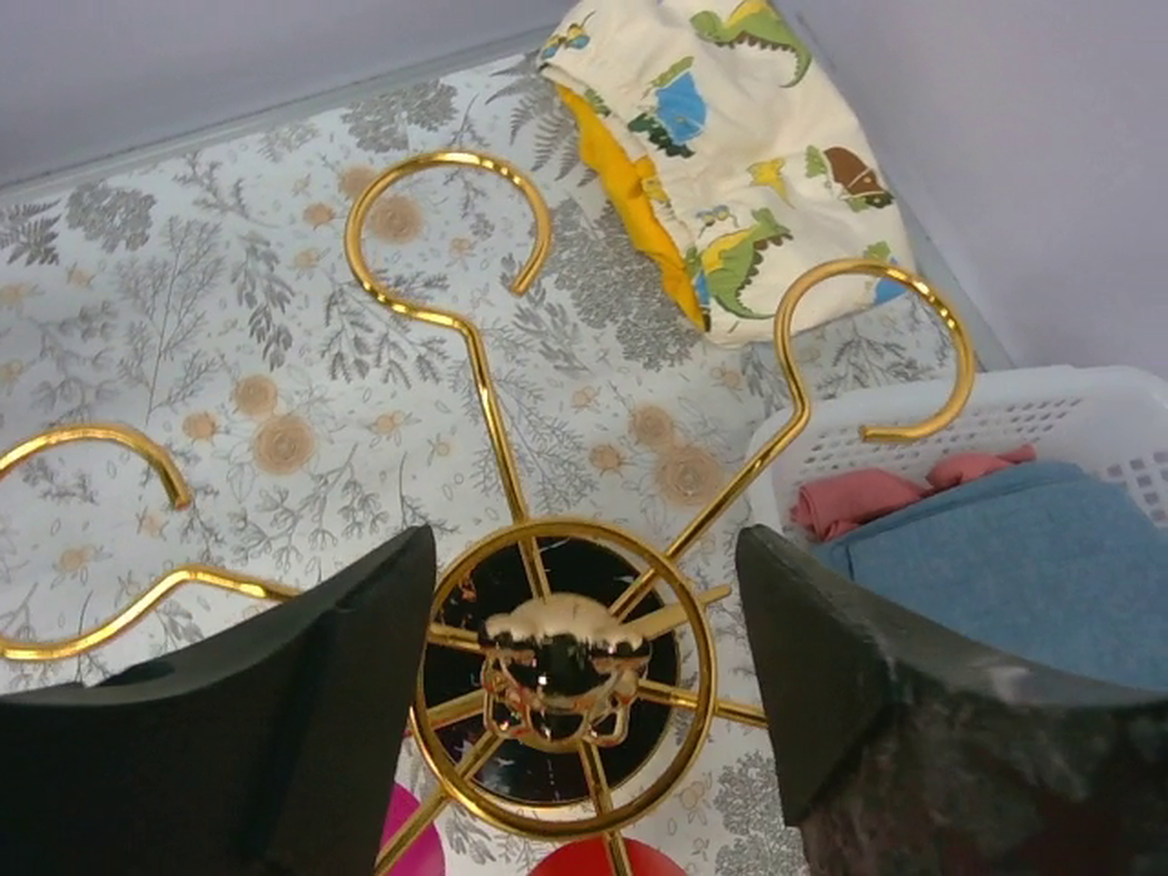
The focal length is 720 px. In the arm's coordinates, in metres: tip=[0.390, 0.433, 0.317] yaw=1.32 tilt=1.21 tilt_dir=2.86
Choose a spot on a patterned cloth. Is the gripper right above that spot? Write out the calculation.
Patterned cloth: at (743, 145)
Where the gripper would land: (550, 640)
Offset right in the picture: about 0.130 m
Offset up in the picture: about 0.339 m
Picture right, in the arm's axes = (cos(yaw), sin(yaw)) = (cos(1.32), sin(1.32)) = (0.248, 0.969)
Picture up, in the arm's axes = (-sin(yaw), cos(yaw)) = (-0.969, 0.248)
Move = offset right * picture right + offset up * picture up = 0.130 * (0.248, 0.969) + 0.339 * (-0.969, 0.248) = (-0.296, 0.210) m
Goal = tip + move = (0.390, 0.433) + (-0.296, 0.210) = (0.094, 0.643) m
Distance to move = sqrt((-0.296)^2 + 0.210^2) = 0.363 m
Lined up (within 0.02 m)? 0.363 >= 0.02, so no
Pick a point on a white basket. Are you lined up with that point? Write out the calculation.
White basket: at (1097, 418)
Where the gripper would land: (550, 640)
Offset right in the picture: about 0.321 m
Offset up in the picture: about 0.121 m
Picture right, in the arm's axes = (cos(yaw), sin(yaw)) = (cos(1.32), sin(1.32)) = (0.248, 0.969)
Picture up, in the arm's axes = (-sin(yaw), cos(yaw)) = (-0.969, 0.248)
Move = offset right * picture right + offset up * picture up = 0.321 * (0.248, 0.969) + 0.121 * (-0.969, 0.248) = (-0.038, 0.341) m
Goal = tip + move = (0.390, 0.433) + (-0.038, 0.341) = (0.352, 0.774) m
Distance to move = sqrt((-0.038)^2 + 0.341^2) = 0.343 m
Lined up (within 0.02 m)? 0.343 >= 0.02, so no
